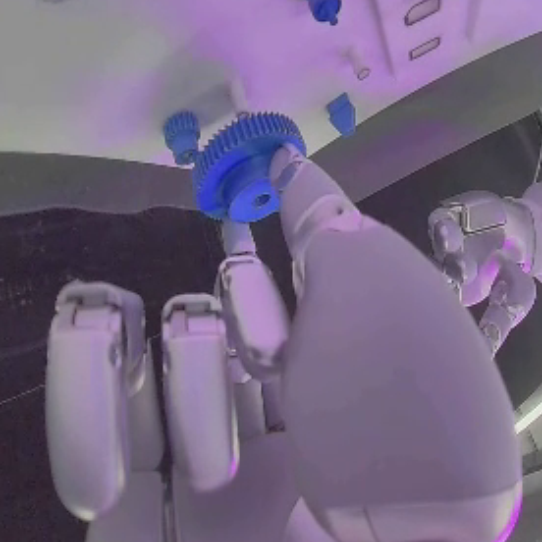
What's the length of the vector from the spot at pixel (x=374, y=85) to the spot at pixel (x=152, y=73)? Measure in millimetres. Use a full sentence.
A string stretched from the spot at pixel (x=374, y=85) to the spot at pixel (x=152, y=73) would measure 167 mm.
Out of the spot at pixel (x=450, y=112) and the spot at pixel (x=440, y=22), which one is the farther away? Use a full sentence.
From the camera's viewpoint, the farther of the spot at pixel (x=450, y=112) and the spot at pixel (x=440, y=22) is the spot at pixel (x=450, y=112).
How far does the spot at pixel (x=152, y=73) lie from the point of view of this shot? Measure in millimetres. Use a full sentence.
The camera sees the spot at pixel (x=152, y=73) at a depth of 111 mm.
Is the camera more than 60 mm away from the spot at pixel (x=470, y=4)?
Yes
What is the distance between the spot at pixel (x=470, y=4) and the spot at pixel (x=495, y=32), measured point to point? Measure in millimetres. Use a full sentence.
The segment joining the spot at pixel (x=470, y=4) and the spot at pixel (x=495, y=32) has a length of 53 mm.
